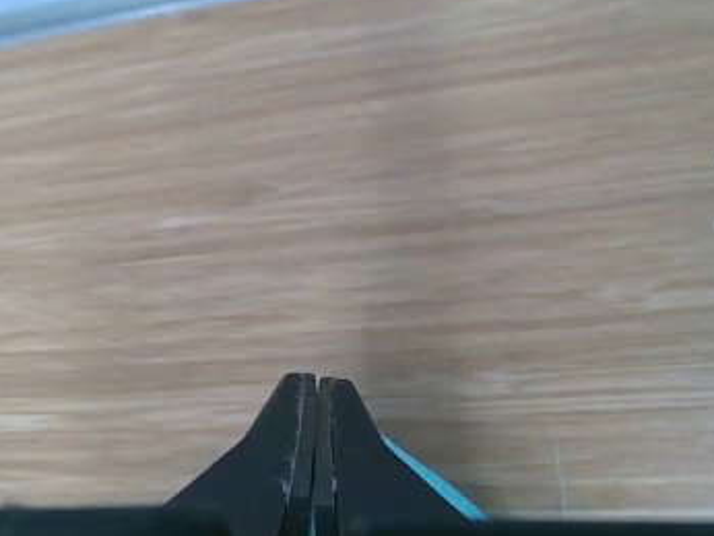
The depth of the point at column 498, row 236 is 7.6 inches.
In camera coordinates, the point at column 374, row 99 has a depth of 8.0 inches.
The point at column 648, row 64 appears at a camera distance of 7.4 inches.
Along the camera's viewing axis, the point at column 585, row 390 is 7.3 inches out.
A string stretched from the point at column 374, row 99 to the point at column 648, row 64 would measure 2.5 inches.
The point at column 578, row 89 has a depth from the camera of 7.5 inches.
Seen from the camera, the point at column 415, row 464 lies at a depth of 7.6 inches.
Along the camera's viewing axis, the point at column 562, row 396 is 7.4 inches out.
